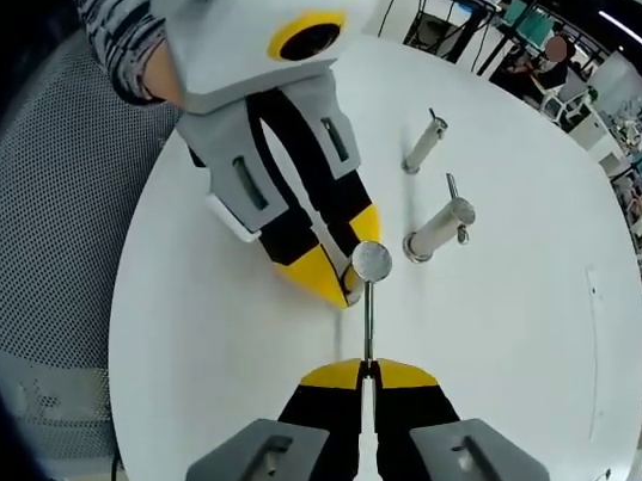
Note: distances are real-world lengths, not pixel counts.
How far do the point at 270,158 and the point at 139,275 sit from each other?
136mm

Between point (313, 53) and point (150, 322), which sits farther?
point (150, 322)

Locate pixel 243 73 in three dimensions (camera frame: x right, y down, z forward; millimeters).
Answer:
(-29, -58, 72)

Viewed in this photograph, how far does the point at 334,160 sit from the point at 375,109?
0.576ft

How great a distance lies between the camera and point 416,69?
0.325 m

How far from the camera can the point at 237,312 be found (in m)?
0.155

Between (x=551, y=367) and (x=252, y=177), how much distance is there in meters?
0.321

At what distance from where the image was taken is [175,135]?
0.206 meters

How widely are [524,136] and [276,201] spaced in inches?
18.27

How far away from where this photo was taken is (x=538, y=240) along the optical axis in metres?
0.220

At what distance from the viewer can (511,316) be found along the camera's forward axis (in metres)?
0.177

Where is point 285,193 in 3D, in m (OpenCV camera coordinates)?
(-0.017, -0.021, 0.114)

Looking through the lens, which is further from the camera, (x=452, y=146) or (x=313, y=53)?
(x=452, y=146)

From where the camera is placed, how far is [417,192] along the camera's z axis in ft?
0.701

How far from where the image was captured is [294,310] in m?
0.160

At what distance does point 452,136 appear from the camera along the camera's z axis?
26.1 centimetres
